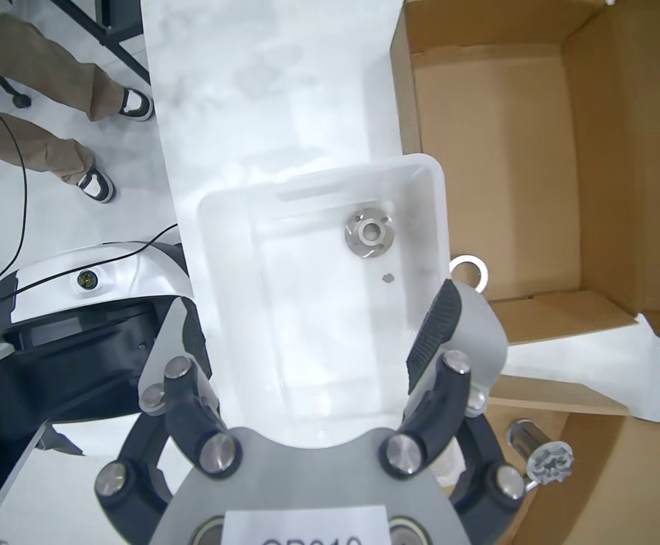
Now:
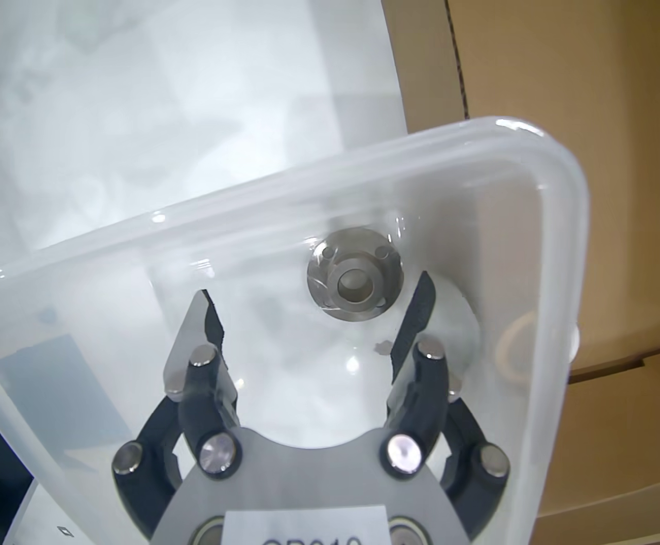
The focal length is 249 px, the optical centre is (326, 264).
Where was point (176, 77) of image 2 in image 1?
[302, 114]
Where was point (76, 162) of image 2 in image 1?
[233, 145]
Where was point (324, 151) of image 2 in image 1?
[369, 158]
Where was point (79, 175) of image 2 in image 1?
[233, 152]
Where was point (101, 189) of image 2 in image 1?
[246, 161]
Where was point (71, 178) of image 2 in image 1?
[227, 153]
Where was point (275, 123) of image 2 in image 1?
[347, 142]
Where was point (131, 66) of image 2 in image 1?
[279, 104]
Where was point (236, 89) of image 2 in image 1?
[331, 124]
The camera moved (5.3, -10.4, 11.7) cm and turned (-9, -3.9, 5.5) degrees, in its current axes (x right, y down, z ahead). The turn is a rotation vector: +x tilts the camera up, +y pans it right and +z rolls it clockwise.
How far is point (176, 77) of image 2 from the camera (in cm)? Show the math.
In image 1: (302, 114)
Lens distortion: too large to triangulate
Depth ≈ 12.5 cm
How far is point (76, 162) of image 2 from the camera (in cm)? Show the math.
In image 1: (233, 145)
Lens distortion: too large to triangulate
Depth ≈ 14.2 cm
